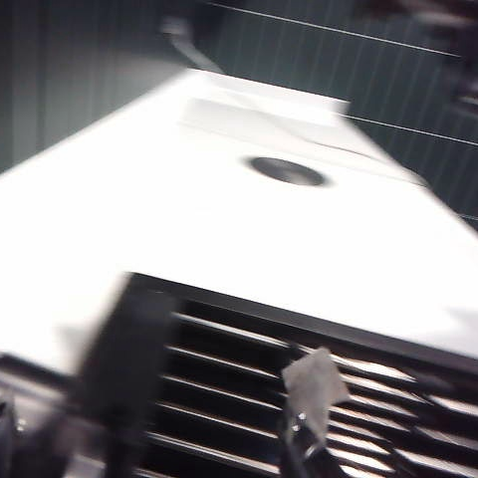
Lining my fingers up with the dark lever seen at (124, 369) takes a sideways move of 3 cm left.
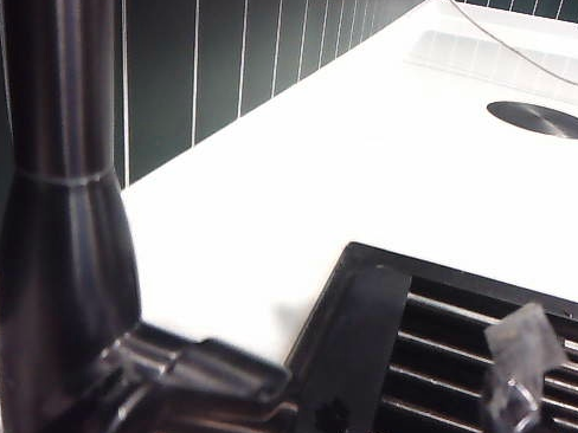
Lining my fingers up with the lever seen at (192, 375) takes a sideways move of 4 cm left.
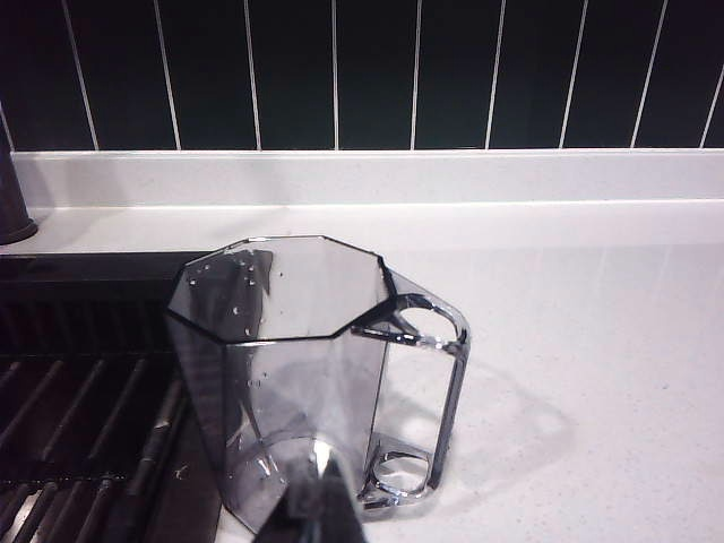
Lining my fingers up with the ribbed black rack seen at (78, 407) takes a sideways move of 20 cm left.
